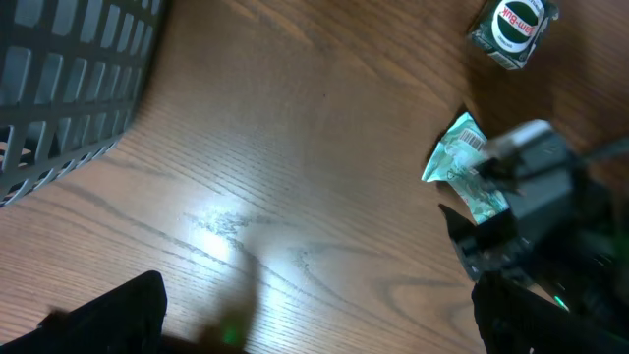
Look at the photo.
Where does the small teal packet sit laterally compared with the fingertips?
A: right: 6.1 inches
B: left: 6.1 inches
A
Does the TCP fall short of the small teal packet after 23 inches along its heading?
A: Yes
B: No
B
